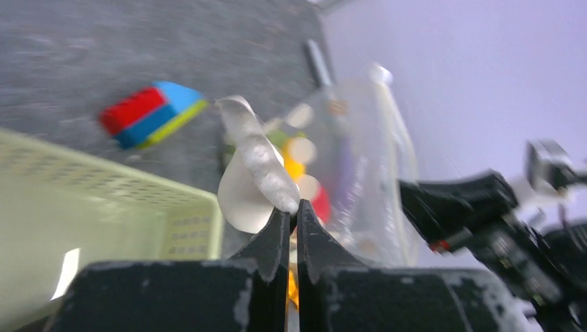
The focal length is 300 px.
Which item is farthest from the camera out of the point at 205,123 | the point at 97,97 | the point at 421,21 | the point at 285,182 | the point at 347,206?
the point at 421,21

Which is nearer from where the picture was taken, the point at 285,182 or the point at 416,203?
the point at 285,182

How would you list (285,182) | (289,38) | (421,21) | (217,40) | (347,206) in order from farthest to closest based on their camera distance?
(421,21), (289,38), (217,40), (347,206), (285,182)

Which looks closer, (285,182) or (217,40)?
(285,182)

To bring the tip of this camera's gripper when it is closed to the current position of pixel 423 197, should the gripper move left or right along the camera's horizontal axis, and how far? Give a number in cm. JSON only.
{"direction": "right", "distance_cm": 14.8}

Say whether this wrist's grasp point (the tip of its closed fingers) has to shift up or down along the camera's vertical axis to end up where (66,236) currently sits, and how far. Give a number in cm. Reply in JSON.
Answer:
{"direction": "down", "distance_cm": 4.3}

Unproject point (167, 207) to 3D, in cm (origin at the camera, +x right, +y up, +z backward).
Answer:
(-14.0, -4.3, -32.1)

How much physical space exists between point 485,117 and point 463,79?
101mm

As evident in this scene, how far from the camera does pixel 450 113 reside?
71.0 centimetres

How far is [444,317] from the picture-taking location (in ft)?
0.10

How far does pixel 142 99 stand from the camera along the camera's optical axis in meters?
0.31

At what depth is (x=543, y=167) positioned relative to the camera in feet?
0.96

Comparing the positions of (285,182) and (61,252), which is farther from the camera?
(61,252)

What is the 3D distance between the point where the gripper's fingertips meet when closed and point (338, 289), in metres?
0.12

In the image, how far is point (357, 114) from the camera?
0.32 metres

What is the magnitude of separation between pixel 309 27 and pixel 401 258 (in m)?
0.61

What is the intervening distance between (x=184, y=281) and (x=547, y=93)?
0.80m

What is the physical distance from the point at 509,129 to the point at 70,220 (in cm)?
78.3

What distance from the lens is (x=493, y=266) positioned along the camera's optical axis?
13.11 inches

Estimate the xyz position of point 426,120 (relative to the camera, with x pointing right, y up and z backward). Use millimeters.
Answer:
(317, 116, -740)

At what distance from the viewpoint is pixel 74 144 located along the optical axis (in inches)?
11.10

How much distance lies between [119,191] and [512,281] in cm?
42.3

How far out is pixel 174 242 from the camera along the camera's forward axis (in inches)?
12.52

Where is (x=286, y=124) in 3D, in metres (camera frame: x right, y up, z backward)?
(-0.014, 0.051, -0.356)

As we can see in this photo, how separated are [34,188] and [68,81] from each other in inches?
4.28

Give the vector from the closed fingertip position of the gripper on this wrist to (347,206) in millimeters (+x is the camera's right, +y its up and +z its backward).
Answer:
(65, -33, -240)

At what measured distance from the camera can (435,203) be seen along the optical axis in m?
0.34
